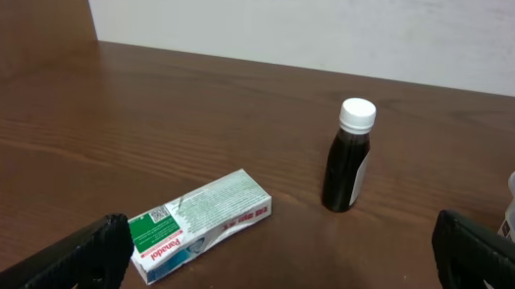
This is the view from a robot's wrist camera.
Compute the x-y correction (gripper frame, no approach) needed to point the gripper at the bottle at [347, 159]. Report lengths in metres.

0.066 right, 0.090 down

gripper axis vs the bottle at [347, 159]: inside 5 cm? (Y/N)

N.

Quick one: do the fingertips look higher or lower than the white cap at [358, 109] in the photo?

Lower.

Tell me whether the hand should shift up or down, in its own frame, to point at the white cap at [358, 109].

down

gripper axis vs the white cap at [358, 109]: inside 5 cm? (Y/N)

N.

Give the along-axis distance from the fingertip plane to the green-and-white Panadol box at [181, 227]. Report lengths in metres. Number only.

0.119

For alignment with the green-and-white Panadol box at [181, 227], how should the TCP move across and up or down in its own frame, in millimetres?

75 left, 122 down

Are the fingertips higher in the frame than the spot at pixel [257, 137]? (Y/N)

N.

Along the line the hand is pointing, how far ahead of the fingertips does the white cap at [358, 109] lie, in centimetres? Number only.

17.6

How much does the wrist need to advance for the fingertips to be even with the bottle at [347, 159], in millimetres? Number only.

170

